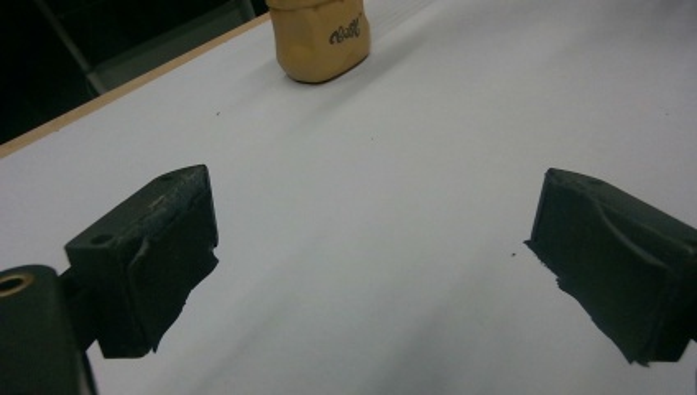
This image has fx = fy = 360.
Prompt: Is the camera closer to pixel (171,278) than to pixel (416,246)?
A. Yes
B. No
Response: A

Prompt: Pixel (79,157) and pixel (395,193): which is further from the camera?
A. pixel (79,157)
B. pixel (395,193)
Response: A

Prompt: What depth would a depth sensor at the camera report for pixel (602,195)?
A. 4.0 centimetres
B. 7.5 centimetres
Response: B

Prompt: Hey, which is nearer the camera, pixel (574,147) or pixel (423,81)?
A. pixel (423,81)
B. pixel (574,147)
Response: B

